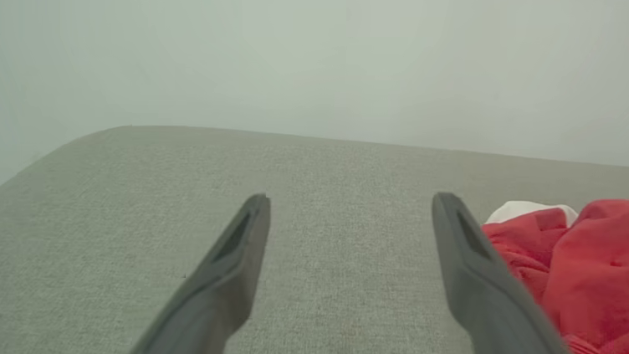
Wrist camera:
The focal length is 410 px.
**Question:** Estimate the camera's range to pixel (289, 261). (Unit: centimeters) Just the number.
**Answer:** 28.6

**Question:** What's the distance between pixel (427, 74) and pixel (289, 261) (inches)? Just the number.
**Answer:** 17.5

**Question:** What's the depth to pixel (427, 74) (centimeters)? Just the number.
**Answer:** 62.1

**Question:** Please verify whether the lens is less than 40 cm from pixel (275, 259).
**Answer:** yes

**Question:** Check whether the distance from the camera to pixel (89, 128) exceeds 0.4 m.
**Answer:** yes

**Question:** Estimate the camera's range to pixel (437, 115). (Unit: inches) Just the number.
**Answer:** 25.5

